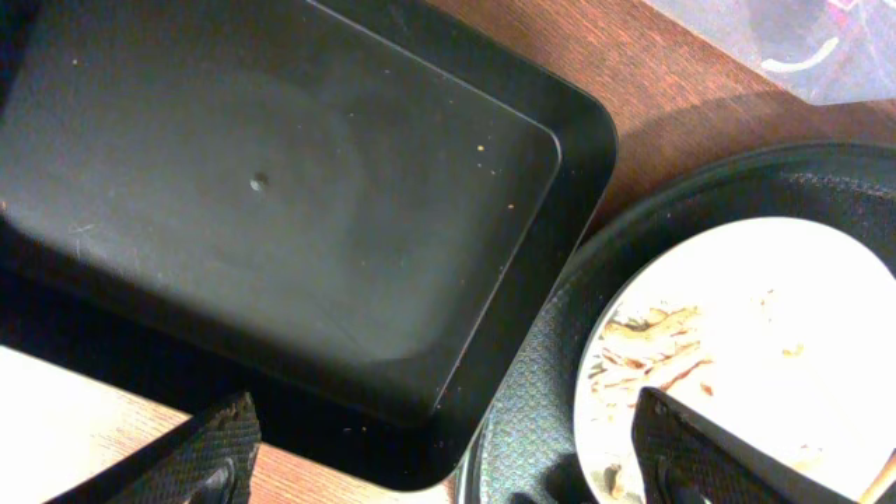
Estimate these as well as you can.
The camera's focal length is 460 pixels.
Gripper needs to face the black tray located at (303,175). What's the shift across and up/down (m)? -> left: 0.067 metres, up: 0.011 metres
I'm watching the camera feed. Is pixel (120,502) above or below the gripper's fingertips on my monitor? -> below
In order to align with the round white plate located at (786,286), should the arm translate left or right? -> right
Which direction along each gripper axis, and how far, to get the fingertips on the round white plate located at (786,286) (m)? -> right: 0.181 metres, down: 0.050 metres, forward: 0.138 metres
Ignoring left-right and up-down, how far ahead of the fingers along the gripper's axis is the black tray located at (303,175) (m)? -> 0.135 metres
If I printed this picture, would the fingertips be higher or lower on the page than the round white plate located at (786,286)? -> lower
